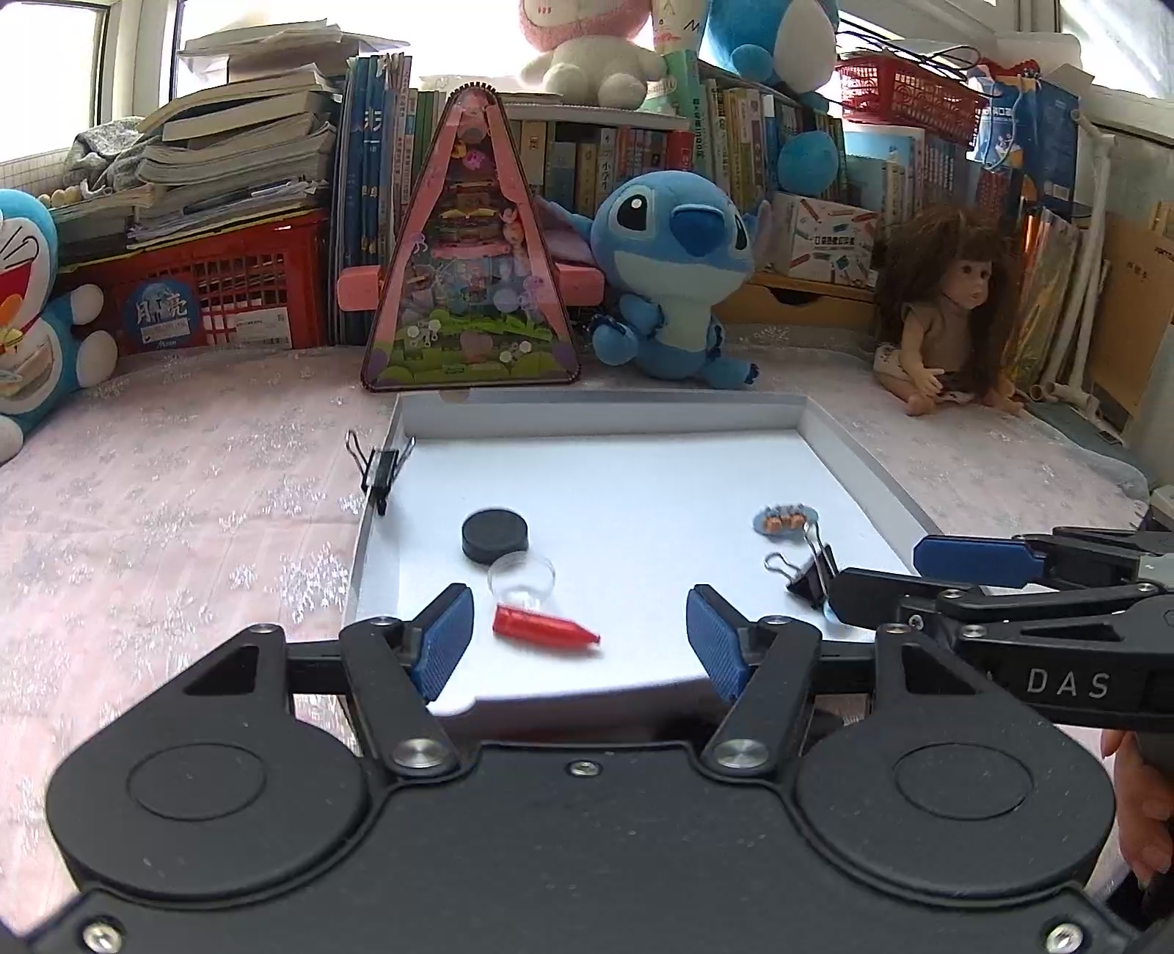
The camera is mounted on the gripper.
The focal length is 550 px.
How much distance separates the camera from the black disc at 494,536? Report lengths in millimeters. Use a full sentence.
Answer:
The estimated depth of the black disc at 494,536 from the camera is 263 mm.
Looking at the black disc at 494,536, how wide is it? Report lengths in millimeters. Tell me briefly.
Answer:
For the black disc at 494,536, the width is 34 mm.
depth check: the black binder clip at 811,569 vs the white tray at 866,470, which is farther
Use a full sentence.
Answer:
In this photo, of the black binder clip at 811,569 and the white tray at 866,470, the more distant one is the white tray.
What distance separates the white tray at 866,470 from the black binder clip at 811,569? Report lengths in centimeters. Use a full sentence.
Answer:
The Euclidean distance from the white tray at 866,470 to the black binder clip at 811,569 measures 11.4 cm.
